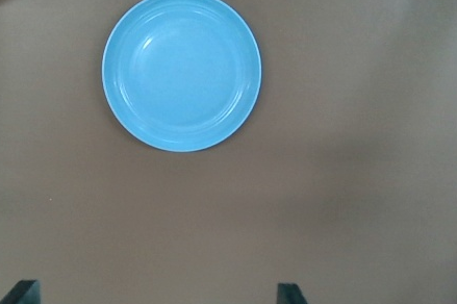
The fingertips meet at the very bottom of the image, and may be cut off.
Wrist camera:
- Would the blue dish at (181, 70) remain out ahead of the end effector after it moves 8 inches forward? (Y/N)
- Y
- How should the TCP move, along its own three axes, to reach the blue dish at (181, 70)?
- right 0.2 inches; up 4.6 inches; forward 14.7 inches
